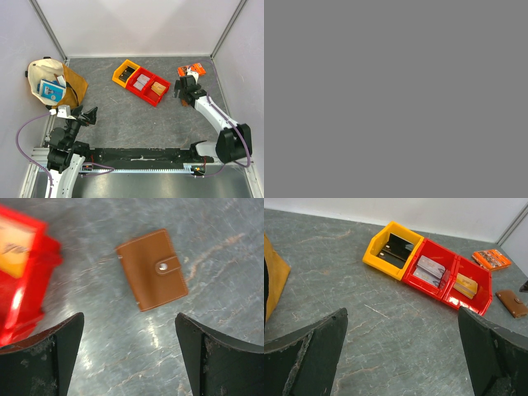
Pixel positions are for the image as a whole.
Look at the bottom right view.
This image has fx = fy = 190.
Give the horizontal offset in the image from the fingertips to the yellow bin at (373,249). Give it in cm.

8.5 cm to the left

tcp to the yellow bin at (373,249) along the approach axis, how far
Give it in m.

0.352 m

